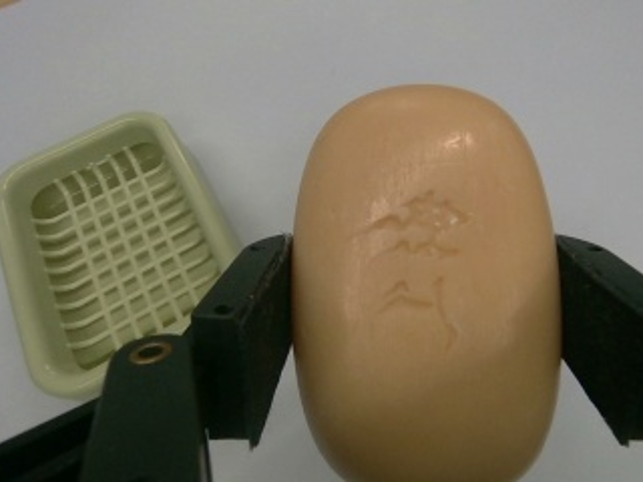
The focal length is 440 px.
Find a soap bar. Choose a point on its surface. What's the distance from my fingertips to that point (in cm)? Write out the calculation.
Where the fingertips would meet: at (411, 270), depth ≈ 11.4 cm
Soap bar: at (424, 288), depth ≈ 7.9 cm
Ahead = object depth - fingertip depth = 7.9 - 11.4 = -3.5 cm
Right of the fingertips ≈ 0.0 cm
Down from the fingertips ≈ 0.1 cm
Distance = √(ahead² + right² + down²) = √((-3.5)² + 0.0² + 0.1²) = 3.5 cm
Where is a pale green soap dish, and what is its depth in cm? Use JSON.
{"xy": [117, 244], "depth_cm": 19.8}
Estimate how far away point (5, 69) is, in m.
0.278
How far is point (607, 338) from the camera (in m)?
0.075
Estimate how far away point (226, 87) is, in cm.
26.0
